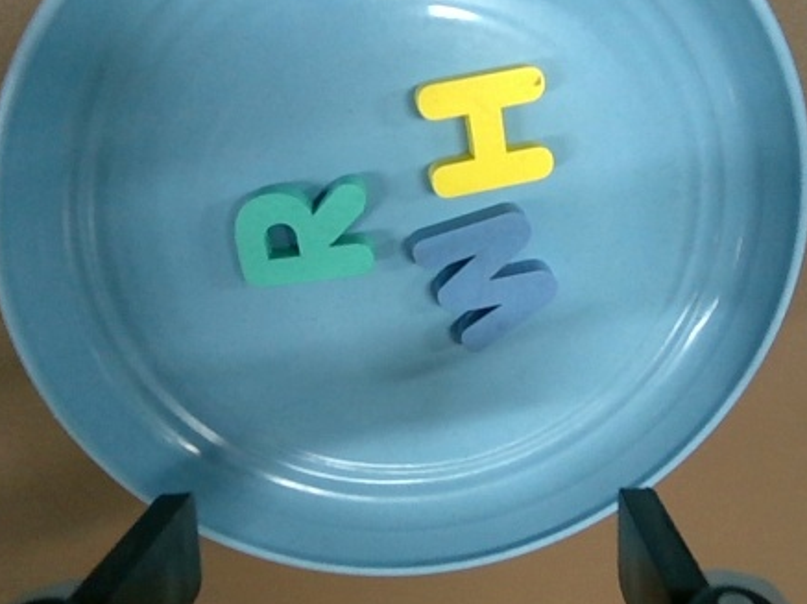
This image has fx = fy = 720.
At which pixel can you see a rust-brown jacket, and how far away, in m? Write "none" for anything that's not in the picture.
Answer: none
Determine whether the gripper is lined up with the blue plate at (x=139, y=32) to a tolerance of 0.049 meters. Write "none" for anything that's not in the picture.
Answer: no
